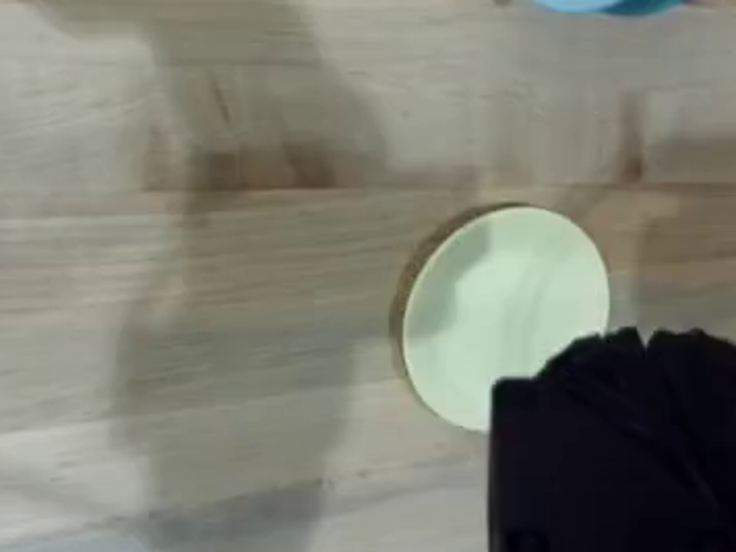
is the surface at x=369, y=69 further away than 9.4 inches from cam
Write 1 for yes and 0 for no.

1

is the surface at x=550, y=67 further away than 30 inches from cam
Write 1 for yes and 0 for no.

0

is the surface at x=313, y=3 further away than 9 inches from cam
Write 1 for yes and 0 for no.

1

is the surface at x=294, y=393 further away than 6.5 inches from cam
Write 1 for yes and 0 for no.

1

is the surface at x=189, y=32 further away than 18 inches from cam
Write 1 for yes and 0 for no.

0

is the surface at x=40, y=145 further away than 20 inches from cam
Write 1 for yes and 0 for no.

0

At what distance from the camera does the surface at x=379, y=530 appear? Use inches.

15.0 inches

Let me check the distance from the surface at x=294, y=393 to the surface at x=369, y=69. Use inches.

5.7 inches

